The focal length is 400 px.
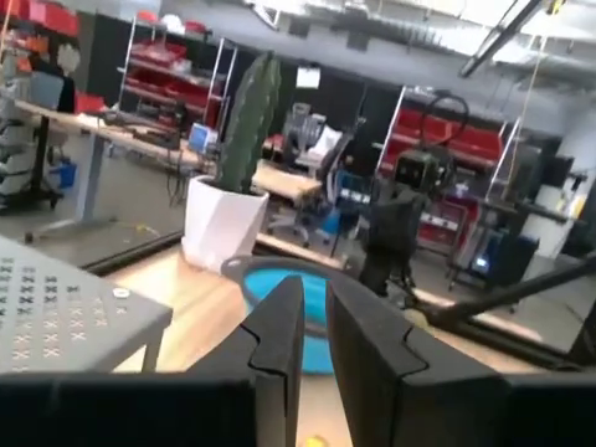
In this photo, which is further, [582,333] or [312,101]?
[312,101]

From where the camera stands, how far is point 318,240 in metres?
3.820

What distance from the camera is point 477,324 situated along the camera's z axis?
745 millimetres

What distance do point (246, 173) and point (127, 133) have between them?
185.6 centimetres

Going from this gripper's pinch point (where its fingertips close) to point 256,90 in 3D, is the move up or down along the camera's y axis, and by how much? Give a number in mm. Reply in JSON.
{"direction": "up", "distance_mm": 232}

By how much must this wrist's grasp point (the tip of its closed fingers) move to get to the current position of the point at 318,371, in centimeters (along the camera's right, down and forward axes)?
(2.0, 16.0, 37.8)

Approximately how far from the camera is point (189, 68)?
4.616m

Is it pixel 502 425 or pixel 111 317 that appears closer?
pixel 502 425

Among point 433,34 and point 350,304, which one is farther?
point 433,34

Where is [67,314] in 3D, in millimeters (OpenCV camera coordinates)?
(-118, 47, 199)

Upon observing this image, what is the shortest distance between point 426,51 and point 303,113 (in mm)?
1524

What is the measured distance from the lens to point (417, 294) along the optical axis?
0.804 meters

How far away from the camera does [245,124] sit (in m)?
0.649

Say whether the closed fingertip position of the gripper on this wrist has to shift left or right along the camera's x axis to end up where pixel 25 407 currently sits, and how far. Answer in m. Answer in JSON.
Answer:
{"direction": "left", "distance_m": 0.029}

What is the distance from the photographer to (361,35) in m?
4.630

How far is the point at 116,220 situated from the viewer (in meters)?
3.066

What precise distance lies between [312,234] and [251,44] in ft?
8.327

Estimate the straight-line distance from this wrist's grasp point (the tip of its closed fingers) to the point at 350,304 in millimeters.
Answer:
25

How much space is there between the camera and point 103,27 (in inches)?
185.46

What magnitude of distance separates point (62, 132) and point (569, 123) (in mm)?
4905

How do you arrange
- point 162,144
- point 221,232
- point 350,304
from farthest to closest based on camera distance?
point 162,144
point 221,232
point 350,304

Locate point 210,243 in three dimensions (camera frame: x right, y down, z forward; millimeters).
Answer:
(-147, 34, 666)

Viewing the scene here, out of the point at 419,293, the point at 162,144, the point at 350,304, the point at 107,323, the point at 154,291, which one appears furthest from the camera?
the point at 162,144

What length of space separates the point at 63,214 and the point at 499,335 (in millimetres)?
3009

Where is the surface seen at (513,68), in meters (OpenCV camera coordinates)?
(2.328, -1.675, 4.450)

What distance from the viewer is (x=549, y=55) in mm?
4364
